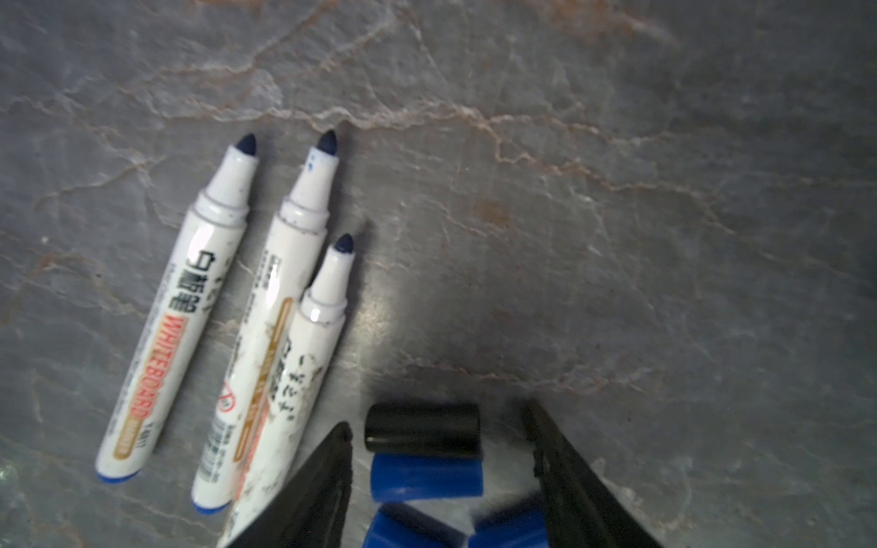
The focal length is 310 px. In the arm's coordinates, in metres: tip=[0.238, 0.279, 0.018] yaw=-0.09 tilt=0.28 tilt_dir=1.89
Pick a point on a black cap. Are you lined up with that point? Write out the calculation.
Black cap: at (423, 430)
Going straight down, the gripper lands at: (440, 439)
Offset right in the picture ≈ -0.005 m
Offset up in the picture ≈ 0.004 m
Picture right, in the arm's axes = (cos(yaw), sin(yaw)) = (cos(-0.09), sin(-0.09)) = (0.996, -0.090)
Picture up, in the arm's axes = (-sin(yaw), cos(yaw)) = (0.090, 0.996)
Move = offset right * picture right + offset up * picture up = -0.005 * (0.996, -0.090) + 0.004 * (0.090, 0.996) = (-0.005, 0.004) m
New position = tip + move = (0.238, 0.279) + (-0.005, 0.004) = (0.233, 0.283) m
Distance to move = sqrt((-0.005)^2 + 0.004^2) = 0.006 m
Lined up (within 0.02 m)? 0.006 < 0.02, so yes
